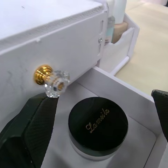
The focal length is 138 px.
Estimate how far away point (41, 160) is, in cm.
6.9
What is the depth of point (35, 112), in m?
0.07
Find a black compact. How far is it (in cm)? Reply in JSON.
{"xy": [98, 126], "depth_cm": 10.3}
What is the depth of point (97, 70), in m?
0.15
